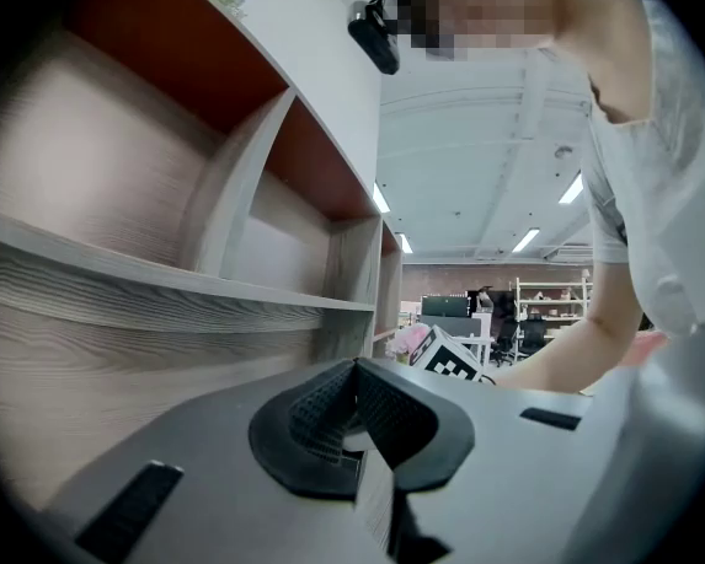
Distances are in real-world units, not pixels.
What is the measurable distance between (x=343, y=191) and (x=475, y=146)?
7.643 ft

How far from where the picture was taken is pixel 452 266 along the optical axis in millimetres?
4477

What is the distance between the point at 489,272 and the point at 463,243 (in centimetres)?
100.4

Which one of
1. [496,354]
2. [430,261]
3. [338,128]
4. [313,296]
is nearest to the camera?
[313,296]

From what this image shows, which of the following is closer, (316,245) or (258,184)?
(258,184)

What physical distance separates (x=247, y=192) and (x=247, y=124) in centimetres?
11.9

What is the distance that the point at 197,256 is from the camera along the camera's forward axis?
0.130 metres

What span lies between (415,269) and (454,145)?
363.4 centimetres

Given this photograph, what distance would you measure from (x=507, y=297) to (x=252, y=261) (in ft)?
17.028

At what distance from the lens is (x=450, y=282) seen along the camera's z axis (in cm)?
445.6

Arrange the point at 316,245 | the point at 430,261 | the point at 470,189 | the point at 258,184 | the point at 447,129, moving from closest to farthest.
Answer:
the point at 258,184
the point at 316,245
the point at 447,129
the point at 470,189
the point at 430,261

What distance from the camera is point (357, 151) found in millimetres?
625

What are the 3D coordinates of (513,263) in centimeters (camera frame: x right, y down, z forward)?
(403.1, -42.3, 377.2)

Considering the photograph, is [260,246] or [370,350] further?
[370,350]

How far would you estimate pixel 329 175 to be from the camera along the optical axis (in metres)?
0.283

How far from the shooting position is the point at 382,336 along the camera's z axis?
16.95 inches

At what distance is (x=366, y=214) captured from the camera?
0.408 meters

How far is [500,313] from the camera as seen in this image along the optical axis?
12.227 ft

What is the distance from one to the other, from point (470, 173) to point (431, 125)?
38.00 inches

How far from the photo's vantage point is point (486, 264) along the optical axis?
4.124 m

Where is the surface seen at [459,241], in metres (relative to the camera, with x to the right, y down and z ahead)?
(2.604, -0.973, 4.083)

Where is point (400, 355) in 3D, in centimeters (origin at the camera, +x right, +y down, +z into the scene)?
(11.1, 17.4, 41.3)

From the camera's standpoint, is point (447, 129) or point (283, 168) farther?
point (447, 129)
